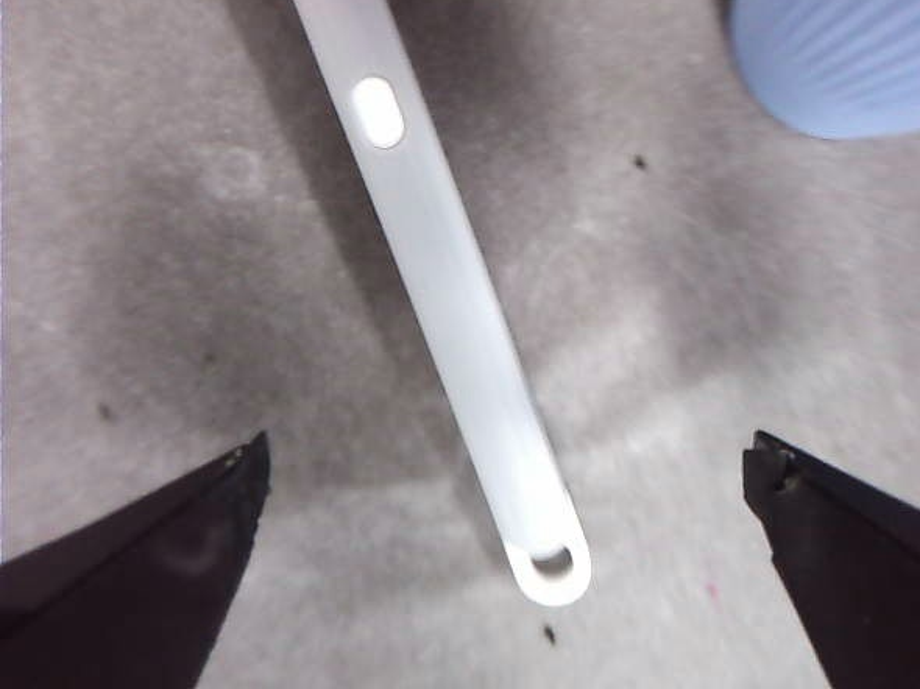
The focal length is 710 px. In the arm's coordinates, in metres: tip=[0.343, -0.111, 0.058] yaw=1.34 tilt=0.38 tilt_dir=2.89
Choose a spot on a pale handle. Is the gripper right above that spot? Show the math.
Pale handle: pixel (437, 251)
Spot straight below the gripper: (510, 432)
Offset right in the picture ~ -0.016 m
Offset up in the picture ~ 0.042 m
Picture right, in the arm's axes = (cos(yaw), sin(yaw)) = (cos(1.34), sin(1.34)) = (0.229, 0.973)
Picture up, in the arm's axes = (-sin(yaw), cos(yaw)) = (-0.973, 0.229)
Move = offset right * picture right + offset up * picture up = -0.016 * (0.229, 0.973) + 0.042 * (-0.973, 0.229) = (-0.045, -0.006) m
New position = tip + move = (0.343, -0.111) + (-0.045, -0.006) = (0.298, -0.117) m
Length of the move = sqrt((-0.045)**2 + (-0.006)**2) = 0.045 m
Lined up (within 0.02 m)? 0.045 >= 0.02, so no
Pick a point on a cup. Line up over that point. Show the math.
Cup: pixel (875, 35)
Spot straight below the gripper: (510, 432)
Offset right in the picture ~ 0.061 m
Offset up in the picture ~ 0.072 m
Picture right, in the arm's axes = (cos(yaw), sin(yaw)) = (cos(1.34), sin(1.34)) = (0.229, 0.973)
Picture up, in the arm's axes = (-sin(yaw), cos(yaw)) = (-0.973, 0.229)
Move = offset right * picture right + offset up * picture up = 0.061 * (0.229, 0.973) + 0.072 * (-0.973, 0.229) = (-0.056, 0.076) m
New position = tip + move = (0.343, -0.111) + (-0.056, 0.076) = (0.287, -0.035) m
Length of the move = sqrt((-0.056)**2 + 0.076**2) = 0.094 m
Lined up already (within 0.02 m)? 0.094 >= 0.02, so no
